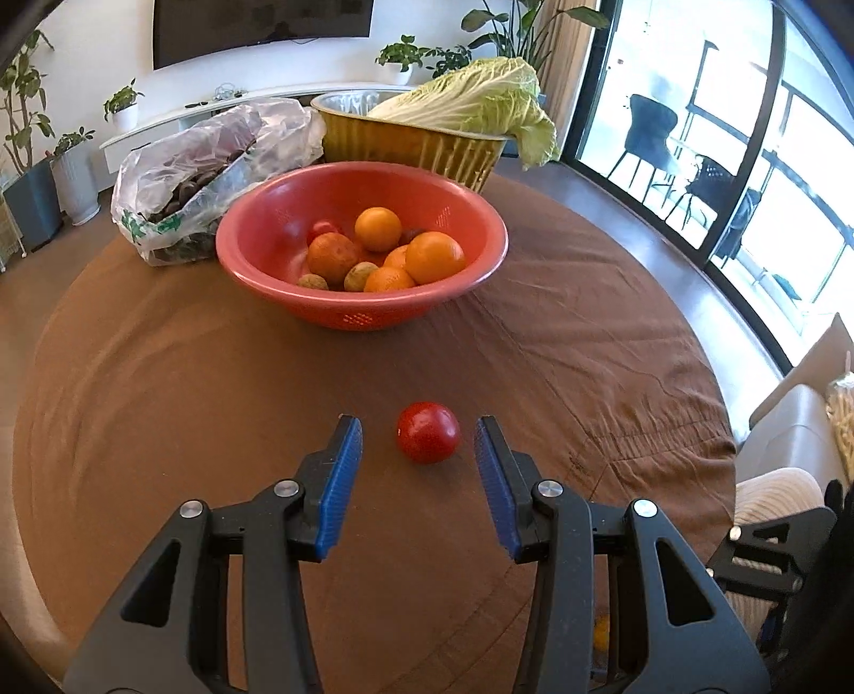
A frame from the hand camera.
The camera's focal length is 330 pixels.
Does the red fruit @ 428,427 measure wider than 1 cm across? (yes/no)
Yes
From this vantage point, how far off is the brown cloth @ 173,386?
Maybe 16.3 cm.
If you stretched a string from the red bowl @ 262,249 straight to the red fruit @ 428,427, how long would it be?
Roughly 16.8 cm in a straight line.
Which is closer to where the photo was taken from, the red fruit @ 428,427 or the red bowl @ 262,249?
The red fruit, by the look of it.
